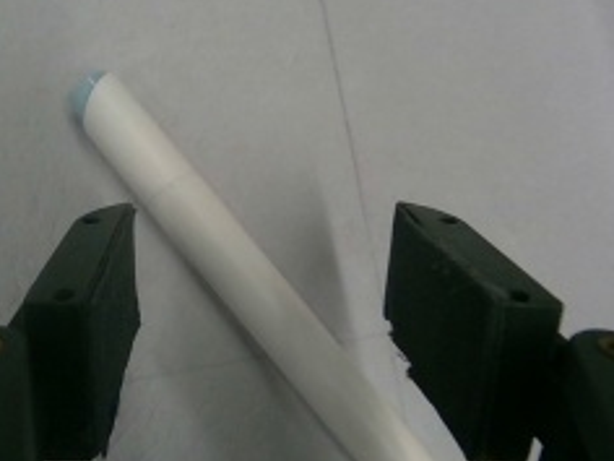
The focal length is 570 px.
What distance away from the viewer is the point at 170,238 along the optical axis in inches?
4.78

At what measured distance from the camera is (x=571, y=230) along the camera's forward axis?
5.85 inches

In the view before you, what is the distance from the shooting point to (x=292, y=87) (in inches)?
5.24

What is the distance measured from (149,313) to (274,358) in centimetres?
2.8

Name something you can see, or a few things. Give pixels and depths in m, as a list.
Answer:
- white pen [274,306]: 0.115 m

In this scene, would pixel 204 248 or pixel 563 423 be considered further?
pixel 204 248

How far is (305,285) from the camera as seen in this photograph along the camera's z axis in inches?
5.08

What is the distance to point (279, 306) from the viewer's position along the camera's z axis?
116 millimetres

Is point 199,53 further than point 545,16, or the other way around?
point 545,16

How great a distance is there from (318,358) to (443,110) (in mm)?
68

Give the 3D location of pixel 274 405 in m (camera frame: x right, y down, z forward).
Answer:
(-0.007, 0.038, 0.124)

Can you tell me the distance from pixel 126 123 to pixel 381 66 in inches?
2.52

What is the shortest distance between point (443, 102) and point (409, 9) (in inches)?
0.98

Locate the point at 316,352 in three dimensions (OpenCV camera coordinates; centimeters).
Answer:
(0.1, 2.5, 11.7)

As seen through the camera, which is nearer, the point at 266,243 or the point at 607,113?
the point at 266,243

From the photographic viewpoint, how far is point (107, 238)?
0.081 m

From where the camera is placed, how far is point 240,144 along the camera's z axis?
0.421 ft

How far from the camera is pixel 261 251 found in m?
0.117
